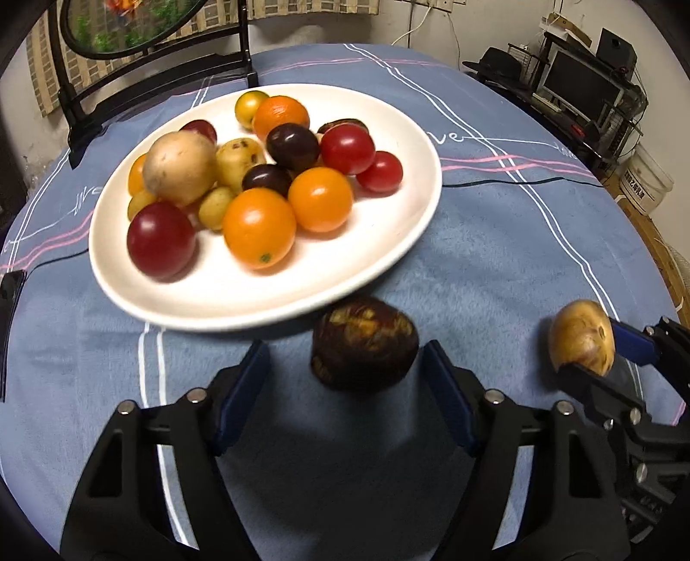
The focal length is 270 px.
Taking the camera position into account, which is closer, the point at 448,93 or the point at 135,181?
the point at 135,181

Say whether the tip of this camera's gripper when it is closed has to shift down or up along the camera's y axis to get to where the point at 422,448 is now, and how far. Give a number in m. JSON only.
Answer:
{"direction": "down", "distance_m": 0.044}

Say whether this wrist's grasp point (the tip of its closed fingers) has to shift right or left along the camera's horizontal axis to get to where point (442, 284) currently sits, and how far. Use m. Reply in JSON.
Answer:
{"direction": "right", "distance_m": 0.054}

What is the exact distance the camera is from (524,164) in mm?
214

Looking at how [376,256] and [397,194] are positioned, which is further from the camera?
[397,194]

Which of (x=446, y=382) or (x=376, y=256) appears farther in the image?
(x=376, y=256)

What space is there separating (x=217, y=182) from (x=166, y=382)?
12.1 centimetres

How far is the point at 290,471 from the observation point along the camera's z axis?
91 millimetres

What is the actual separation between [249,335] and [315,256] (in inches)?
2.18

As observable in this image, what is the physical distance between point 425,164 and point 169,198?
15.8 cm

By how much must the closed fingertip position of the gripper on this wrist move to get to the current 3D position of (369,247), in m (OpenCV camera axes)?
(0.014, -0.049, 0.010)

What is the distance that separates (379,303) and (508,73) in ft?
4.183

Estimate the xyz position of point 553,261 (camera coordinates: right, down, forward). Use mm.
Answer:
(159, -9, 156)

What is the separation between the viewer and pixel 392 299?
5.29 inches

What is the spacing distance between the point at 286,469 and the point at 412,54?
0.690 m

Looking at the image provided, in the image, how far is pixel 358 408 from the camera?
0.108 metres

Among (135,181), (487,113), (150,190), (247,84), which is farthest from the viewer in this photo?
(247,84)

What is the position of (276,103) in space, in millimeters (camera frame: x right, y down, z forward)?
(-51, -128, 165)

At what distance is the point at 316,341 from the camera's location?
0.107 m

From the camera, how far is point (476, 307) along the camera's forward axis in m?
0.131

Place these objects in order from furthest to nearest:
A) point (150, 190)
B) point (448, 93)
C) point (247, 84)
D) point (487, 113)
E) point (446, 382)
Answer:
point (247, 84), point (448, 93), point (487, 113), point (150, 190), point (446, 382)

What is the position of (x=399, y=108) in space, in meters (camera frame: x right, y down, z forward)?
(0.063, -0.189, 0.256)

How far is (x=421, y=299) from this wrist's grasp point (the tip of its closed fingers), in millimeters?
46

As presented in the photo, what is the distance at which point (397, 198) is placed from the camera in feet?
0.537

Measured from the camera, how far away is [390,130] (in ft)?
0.638

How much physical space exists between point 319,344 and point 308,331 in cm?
2.1

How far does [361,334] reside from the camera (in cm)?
10.4
